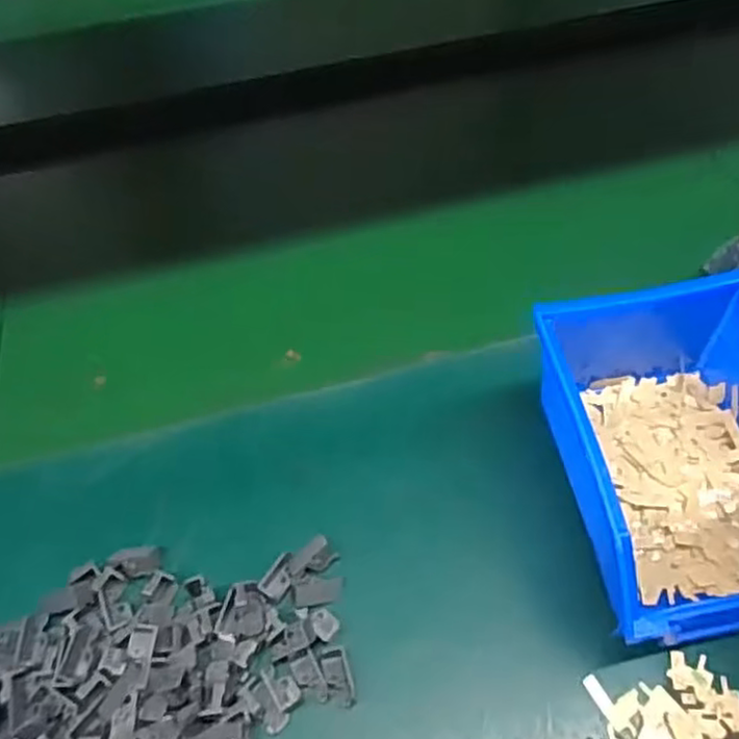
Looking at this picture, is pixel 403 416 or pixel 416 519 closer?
pixel 416 519

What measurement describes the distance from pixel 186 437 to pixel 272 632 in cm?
11.8

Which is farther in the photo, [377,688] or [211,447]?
[211,447]

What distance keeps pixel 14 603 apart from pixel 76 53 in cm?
86.3

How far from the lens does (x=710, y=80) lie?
922 mm

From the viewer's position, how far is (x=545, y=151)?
3.150 ft

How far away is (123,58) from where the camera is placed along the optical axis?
100.2 centimetres

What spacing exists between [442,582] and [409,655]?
0.034m

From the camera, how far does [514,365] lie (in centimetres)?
37.9

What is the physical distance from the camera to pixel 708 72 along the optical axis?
2.993ft

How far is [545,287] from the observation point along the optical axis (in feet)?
1.803

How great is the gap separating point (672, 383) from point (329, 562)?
0.658 ft

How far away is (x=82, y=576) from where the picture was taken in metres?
0.326

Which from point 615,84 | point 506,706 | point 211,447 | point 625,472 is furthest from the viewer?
point 615,84

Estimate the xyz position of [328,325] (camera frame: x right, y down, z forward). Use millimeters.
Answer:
(-31, -34, 542)

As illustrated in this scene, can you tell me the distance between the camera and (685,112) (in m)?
0.971

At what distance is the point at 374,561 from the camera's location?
331 mm

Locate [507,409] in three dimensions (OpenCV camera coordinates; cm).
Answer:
(7.2, 2.1, 36.5)

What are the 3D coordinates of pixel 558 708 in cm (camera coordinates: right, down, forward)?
(7.7, 13.8, 28.9)

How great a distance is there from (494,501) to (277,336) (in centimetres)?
24.3

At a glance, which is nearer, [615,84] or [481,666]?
[481,666]

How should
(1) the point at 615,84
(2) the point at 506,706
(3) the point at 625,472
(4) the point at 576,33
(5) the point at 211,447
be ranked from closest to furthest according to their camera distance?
(2) the point at 506,706, (3) the point at 625,472, (5) the point at 211,447, (4) the point at 576,33, (1) the point at 615,84

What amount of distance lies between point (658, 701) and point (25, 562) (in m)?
0.290
